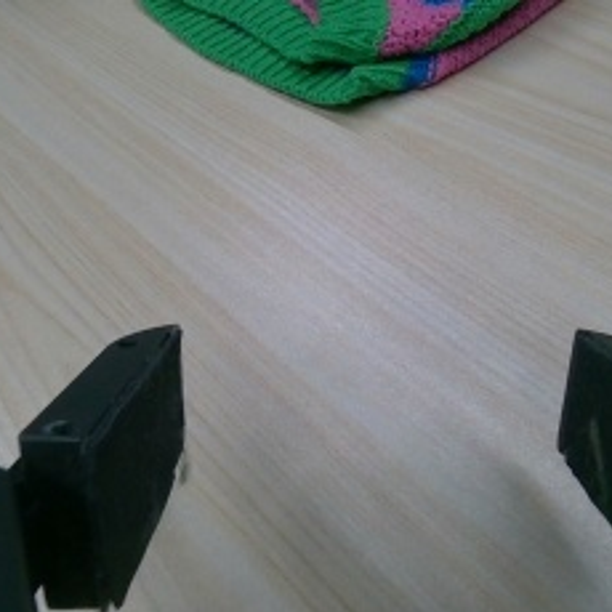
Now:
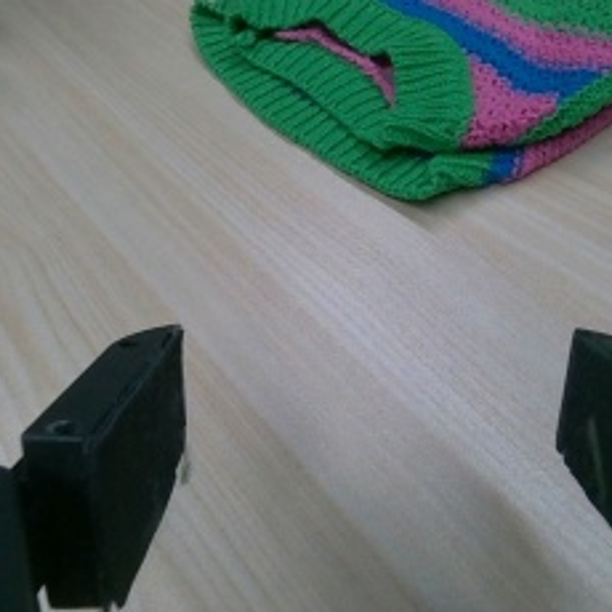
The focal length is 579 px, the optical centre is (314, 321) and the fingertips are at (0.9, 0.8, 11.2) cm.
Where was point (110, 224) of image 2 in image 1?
[61, 151]
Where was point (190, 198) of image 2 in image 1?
[135, 123]
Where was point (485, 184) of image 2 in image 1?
[404, 89]
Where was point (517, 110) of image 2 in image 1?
[427, 17]
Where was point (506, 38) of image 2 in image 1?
out of view
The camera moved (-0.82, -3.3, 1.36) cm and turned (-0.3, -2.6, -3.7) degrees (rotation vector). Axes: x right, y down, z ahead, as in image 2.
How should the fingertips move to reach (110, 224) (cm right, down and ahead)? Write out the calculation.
Same point in image 1: (61, 151)
Lens distortion: small
Corrected for the turn = (61, 151) rotated by (0.3, 2.6, 3.7) degrees = (103, 136)
Shift in y = 136 − 224 = -88 px
Pixels from centre = 136 − 321 = -185 px
Depth = (focal length × move down − pixels from centre × move ahead) / shift = (579 × (-3.3) − (-185) × 1.36) / (-88) = (-1910.7 − (-251.6)) / (-88) = -1659.1 / (-88) = 18.9 cm
Right of the camera = (x − centre x) × depth / focal length = (110 − 314) × 18.9 / 579 = -6.7 cm
Down from the camera = (y − centre y) × depth / focal length = (224 − 321) × 18.9 / 579 = -3.2 cm
Offset = (right, down, depth) − fingertips = (-6.7, -3.2, 18.9) − (0.9, 0.8, 11.2) = (-7.6, -4.0, 7.7) cm
Between the fingers? no
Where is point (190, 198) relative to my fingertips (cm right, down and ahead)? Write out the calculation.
Same point in image 1: (135, 123)
Lens distortion: small
Corrected for the turn = (135, 123) rotated by (0.3, 2.6, 3.7) degrees = (176, 112)
Shift in y = 112 − 198 = -86 px
Pixels from centre = 112 − 321 = -209 px
Depth = (focal length × move down − pixels from centre × move ahead) / shift = (579 × (-3.3) − (-209) × 1.36) / (-86) = (-1910.7 − (-284.24)) / (-86) = -1626.46 / (-86) = 18.9 cm
Right of the camera = (x − centre x) × depth / focal length = (190 − 314) × 18.9 / 579 = -4.0 cm
Down from the camera = (y − centre y) × depth / focal length = (198 − 321) × 18.9 / 579 = -4.0 cm
Offset = (right, down, depth) − fingertips = (-4.0, -4.0, 18.9) − (0.9, 0.8, 11.2) = (-4.9, -4.8, 7.7) cm
Between the fingers? no
